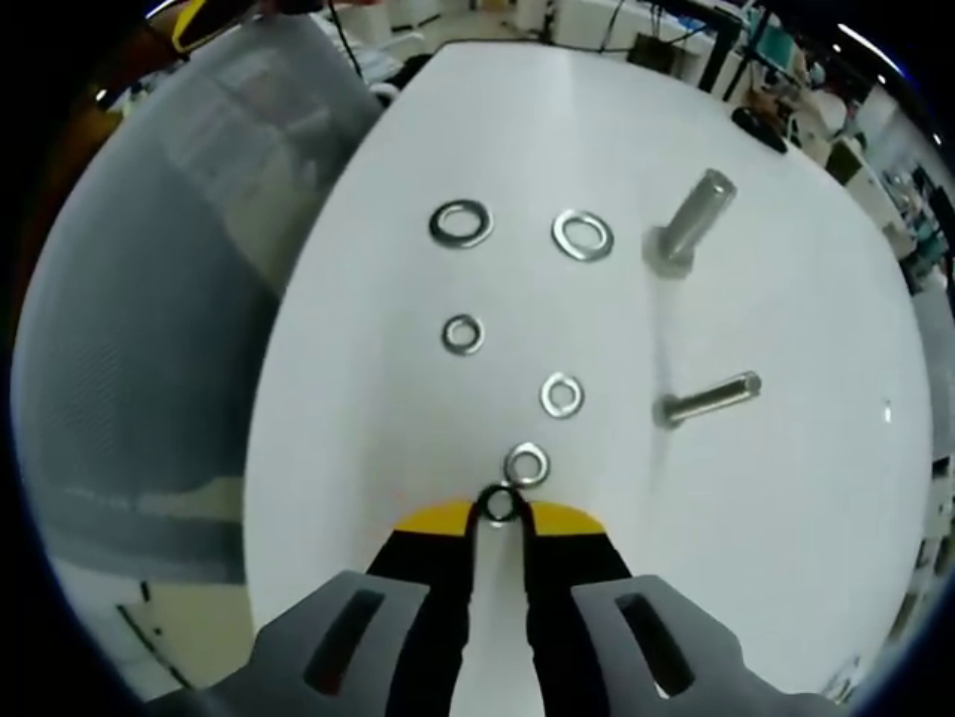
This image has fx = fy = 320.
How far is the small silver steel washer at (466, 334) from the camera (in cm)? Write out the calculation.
Actual size ≈ 1.9 cm
Endpoints: (442, 334), (484, 334)
Size in the image = 484 − 442 = 42 px
Distance = focal length × actual size / size in the image = 320 × 1.9 / 42 = 14.5 cm
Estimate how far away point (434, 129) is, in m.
0.190
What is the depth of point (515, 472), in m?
0.124
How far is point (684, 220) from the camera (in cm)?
11.9
